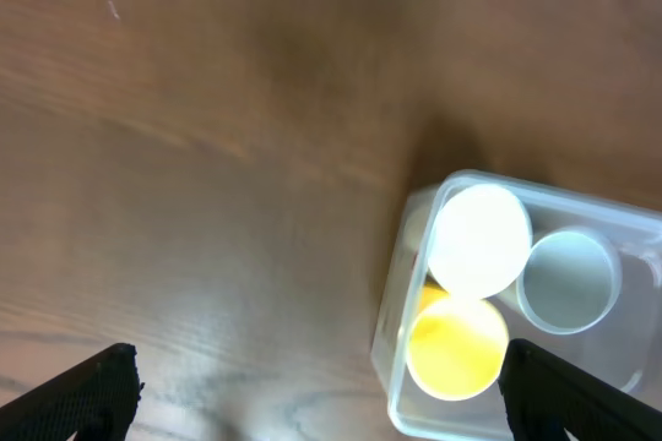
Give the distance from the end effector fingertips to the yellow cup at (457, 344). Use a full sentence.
The yellow cup at (457, 344) is located 24.8 cm from the end effector's fingertips.
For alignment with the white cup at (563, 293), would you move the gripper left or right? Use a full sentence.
The lateral correction needed for the white cup at (563, 293) is to the right.
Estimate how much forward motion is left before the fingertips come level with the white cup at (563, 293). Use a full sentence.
For the fingertips to be even with the white cup at (563, 293), the arm must advance 17.9 cm.
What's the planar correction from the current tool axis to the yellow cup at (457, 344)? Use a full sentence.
To line the gripper up with the yellow cup at (457, 344) in its own frame, it should move 11.3 cm to the right and 14.8 cm down.
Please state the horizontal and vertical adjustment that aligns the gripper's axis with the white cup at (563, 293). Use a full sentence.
The sideways and vertical offset from the gripper's axis to the white cup at (563, 293) is 19.4 cm to the right and 11.2 cm down.
